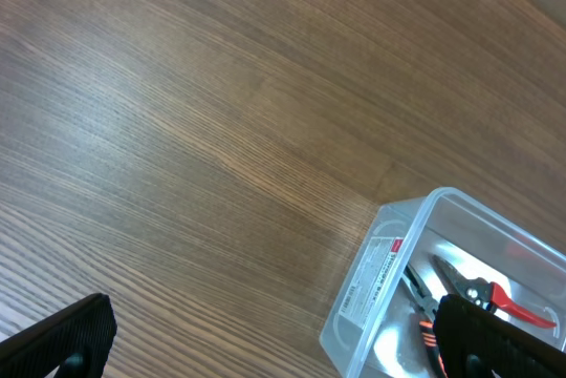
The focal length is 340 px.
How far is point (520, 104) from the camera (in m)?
0.42
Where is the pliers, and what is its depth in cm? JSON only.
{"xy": [482, 292], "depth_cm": 36.8}
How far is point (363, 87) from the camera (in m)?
0.37
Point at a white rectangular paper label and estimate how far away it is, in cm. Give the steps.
Pixel: (368, 279)
Opposite edges: (350, 320), (387, 238)
Apparent span = sqrt((387 - 350)**2 + (320 - 238)**2) = 90 px
Actual span ~ 7.7 cm
Depth = focal length * actual span / apparent span = 340 * 7.7 / 90 = 29.1 cm
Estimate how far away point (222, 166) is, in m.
0.33
